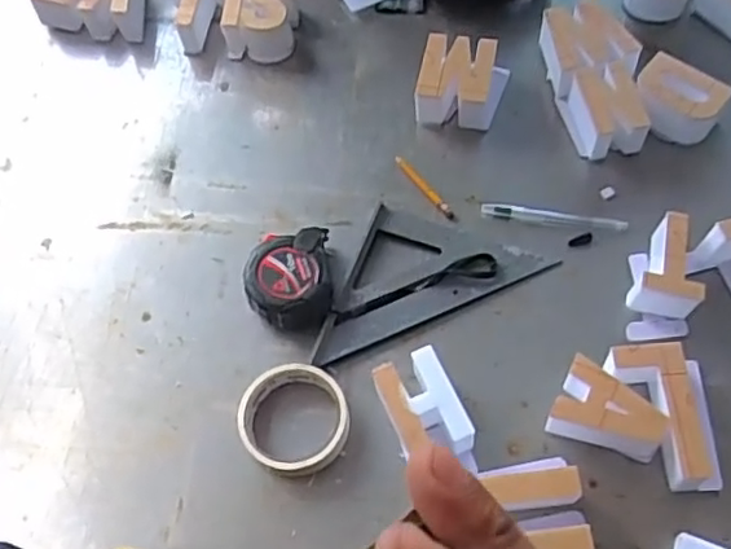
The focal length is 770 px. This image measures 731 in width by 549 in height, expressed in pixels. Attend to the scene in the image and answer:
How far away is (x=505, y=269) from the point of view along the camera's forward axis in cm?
71.8

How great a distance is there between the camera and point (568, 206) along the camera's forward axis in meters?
0.756

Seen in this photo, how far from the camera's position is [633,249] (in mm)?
726

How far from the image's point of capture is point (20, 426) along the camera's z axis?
686mm

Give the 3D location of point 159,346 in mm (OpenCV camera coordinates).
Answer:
(-190, 66, 716)

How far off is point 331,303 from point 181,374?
0.491 ft

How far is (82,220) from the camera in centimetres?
78.9

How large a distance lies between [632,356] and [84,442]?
47.2cm

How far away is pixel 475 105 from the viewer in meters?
0.771

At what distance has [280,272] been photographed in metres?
0.696

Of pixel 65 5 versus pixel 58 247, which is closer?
pixel 58 247

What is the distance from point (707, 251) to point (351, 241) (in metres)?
0.327

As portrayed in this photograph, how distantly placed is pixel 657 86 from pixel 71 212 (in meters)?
0.605

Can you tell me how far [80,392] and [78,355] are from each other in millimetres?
38

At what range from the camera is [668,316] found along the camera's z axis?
0.681m

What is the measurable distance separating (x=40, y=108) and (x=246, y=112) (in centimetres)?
24.1

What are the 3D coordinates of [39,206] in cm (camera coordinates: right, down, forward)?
(-33.6, -7.0, 80.4)

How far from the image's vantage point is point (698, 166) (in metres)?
0.787

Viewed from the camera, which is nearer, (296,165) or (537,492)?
(537,492)

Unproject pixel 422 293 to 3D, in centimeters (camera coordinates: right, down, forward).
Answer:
(5.3, 1.7, 71.3)

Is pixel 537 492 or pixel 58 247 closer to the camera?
pixel 537 492

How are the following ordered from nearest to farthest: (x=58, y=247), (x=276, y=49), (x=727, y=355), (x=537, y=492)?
(x=537, y=492), (x=727, y=355), (x=58, y=247), (x=276, y=49)

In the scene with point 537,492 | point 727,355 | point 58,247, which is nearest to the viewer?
point 537,492
